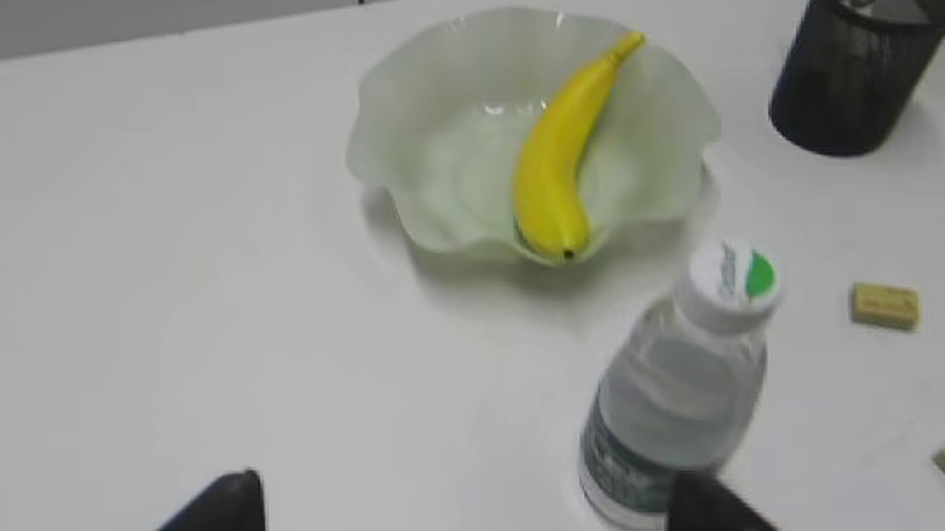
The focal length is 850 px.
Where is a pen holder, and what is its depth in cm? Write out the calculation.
Pixel: (853, 66)
Opposite edges: (803, 21), (918, 78)
Size in the image = √((918 - 803)² + (78 - 21)²) = 128 px
Real size ≈ 7.3 cm
Distance from the camera = focal length × real size / size in the image = 850 × 7.3 / 128 = 48.5 cm
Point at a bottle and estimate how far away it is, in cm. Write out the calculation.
Pixel: (677, 398)
Opposite edges: (620, 350), (749, 421)
Size in the image = √((749 - 620)² + (421 - 350)²) = 147 px
Real size ≈ 5.3 cm
Distance from the camera = focal length × real size / size in the image = 850 × 5.3 / 147 = 30.6 cm
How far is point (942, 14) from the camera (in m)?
0.491
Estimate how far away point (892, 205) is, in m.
0.521
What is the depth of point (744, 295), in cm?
27.2
